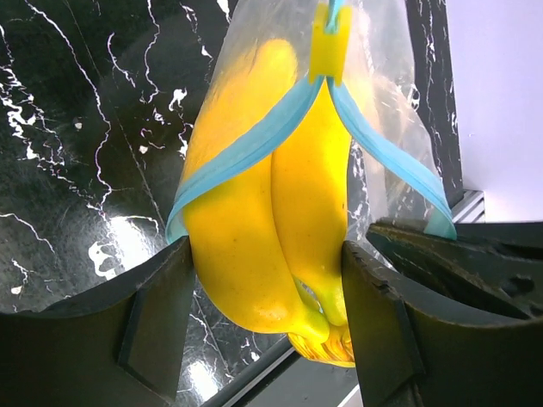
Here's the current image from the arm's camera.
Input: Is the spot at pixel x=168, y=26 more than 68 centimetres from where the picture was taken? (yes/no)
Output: no
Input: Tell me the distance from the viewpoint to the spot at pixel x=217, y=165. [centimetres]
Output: Looking through the camera, the spot at pixel x=217, y=165 is about 12.4 centimetres away.
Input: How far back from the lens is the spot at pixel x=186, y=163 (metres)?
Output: The spot at pixel x=186, y=163 appears at a camera distance of 0.138 metres.
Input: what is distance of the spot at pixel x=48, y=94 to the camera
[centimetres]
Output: The range from the camera to the spot at pixel x=48, y=94 is 23.4 centimetres.
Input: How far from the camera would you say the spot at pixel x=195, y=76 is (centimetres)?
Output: In this image, the depth of the spot at pixel x=195, y=76 is roughly 29.4 centimetres.
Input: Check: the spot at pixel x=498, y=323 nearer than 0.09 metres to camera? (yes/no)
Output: yes
